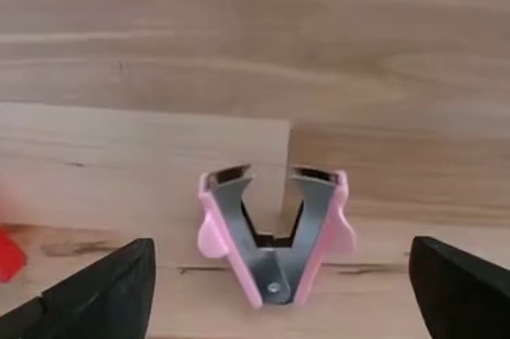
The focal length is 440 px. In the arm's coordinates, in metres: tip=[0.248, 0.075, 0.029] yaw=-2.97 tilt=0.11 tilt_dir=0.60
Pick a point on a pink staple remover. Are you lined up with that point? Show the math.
Pink staple remover: pixel (274, 262)
Going straight down, the gripper lands at: (292, 200)
Error right in the picture ≈ -0.006 m
Error up in the picture ≈ -0.021 m
Picture right, in the arm's axes = (cos(yaw), sin(yaw)) = (cos(-2.97), sin(-2.97)) = (-0.985, -0.171)
Picture up, in the arm's axes = (-sin(yaw), cos(yaw)) = (0.171, -0.985)
Move = error right · picture right + error up · picture up = -0.006 · (-0.985, -0.171) + (-0.021) · (0.171, -0.985) = (0.002, 0.022) m
Target = tip + move = (0.248, 0.075) + (0.002, 0.022) = (0.250, 0.097) m
Length of the move = √(0.002² + 0.022²) = 0.022 m
Lined up (within 0.02 m)? 0.022 ≥ 0.02, so no
